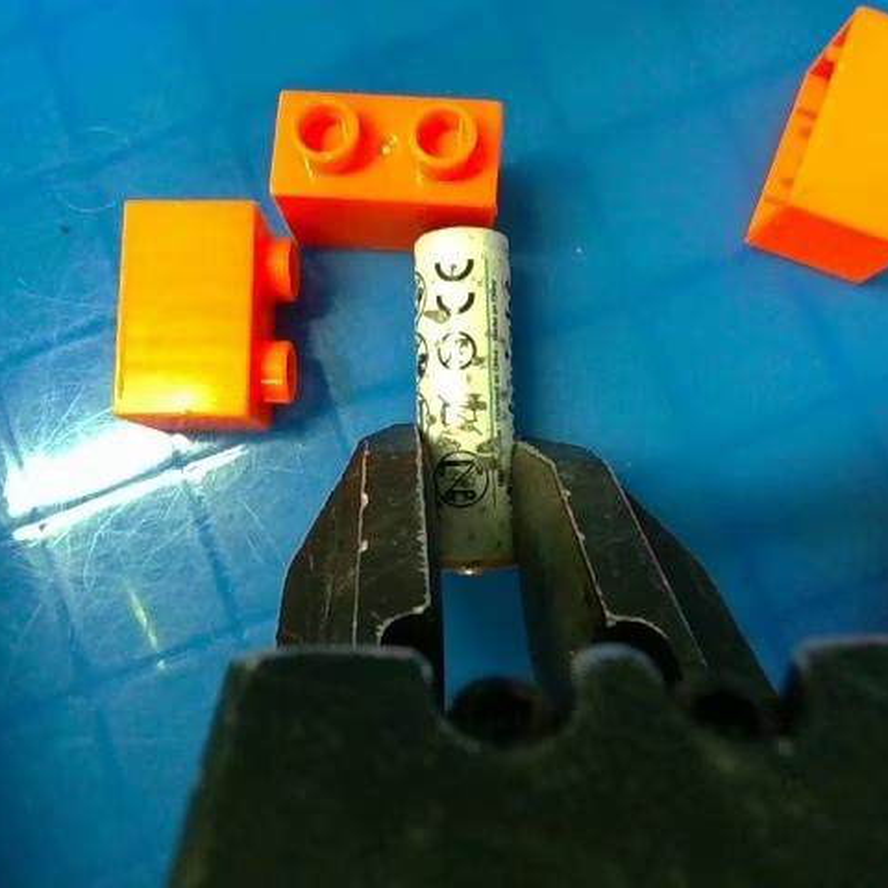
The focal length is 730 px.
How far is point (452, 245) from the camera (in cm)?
11.0
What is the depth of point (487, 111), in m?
0.096
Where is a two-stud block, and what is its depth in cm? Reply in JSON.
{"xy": [385, 167], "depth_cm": 9.7}
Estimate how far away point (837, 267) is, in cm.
11.1
